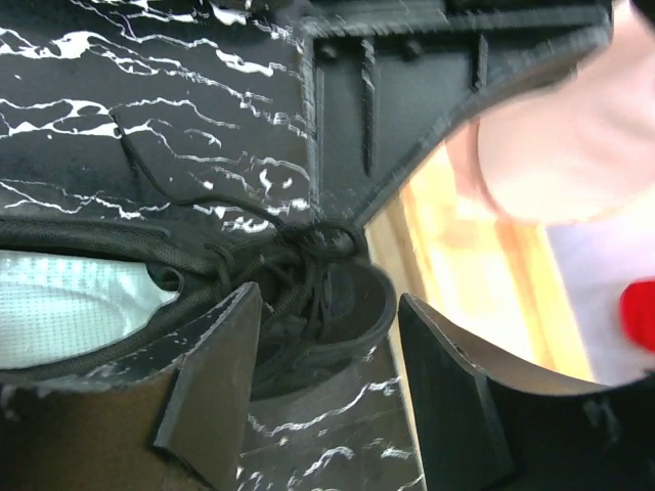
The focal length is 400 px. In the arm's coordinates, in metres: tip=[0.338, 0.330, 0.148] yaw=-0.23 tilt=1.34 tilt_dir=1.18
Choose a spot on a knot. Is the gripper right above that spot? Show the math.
Knot: pixel (317, 237)
Going straight down, the gripper lands at: (275, 323)
Offset right in the picture ≈ -0.001 m
Offset up in the picture ≈ 0.027 m
Picture right, in the arm's axes = (cos(yaw), sin(yaw)) = (cos(-0.23), sin(-0.23)) = (0.974, -0.228)
Picture up, in the arm's axes = (-sin(yaw), cos(yaw)) = (0.228, 0.974)
Move = offset right · picture right + offset up · picture up = -0.001 · (0.974, -0.228) + 0.027 · (0.228, 0.974) = (0.005, 0.027) m
Target = tip + move = (0.338, 0.330) + (0.005, 0.027) = (0.343, 0.357) m
Length of the move = √(0.005² + 0.027²) = 0.027 m
Lined up (within 0.02 m)? 0.027 ≥ 0.02, so no
